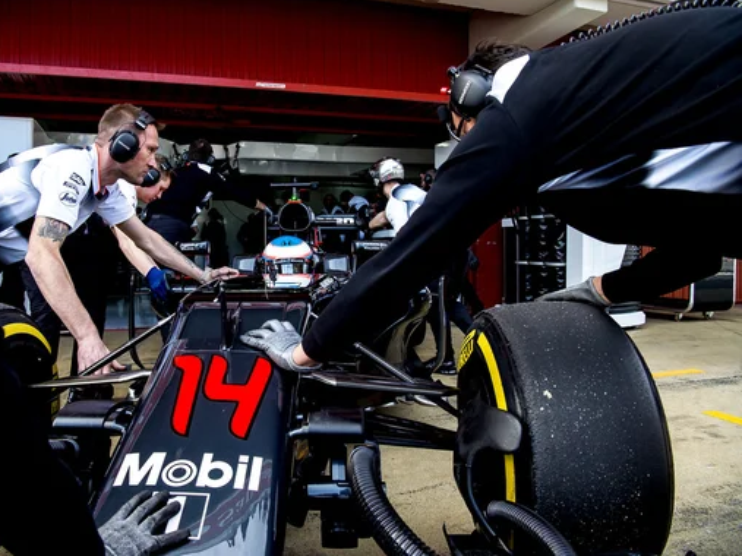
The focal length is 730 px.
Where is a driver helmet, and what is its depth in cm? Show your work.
Location: (289, 262)
Edges: (264, 248), (312, 274)
Size in the image = sqrt((312 - 264)**2 + (274 - 248)**2) = 55 px
Actual size ~ 22.6 cm
Depth = focal length * actual size / size in the image = 730 * 22.6 / 55 = 300.0 cm
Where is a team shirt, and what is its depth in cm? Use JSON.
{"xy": [34, 196], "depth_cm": 261.0}
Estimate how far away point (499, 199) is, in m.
1.460
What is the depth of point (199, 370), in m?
1.863
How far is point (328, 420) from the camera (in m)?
1.694
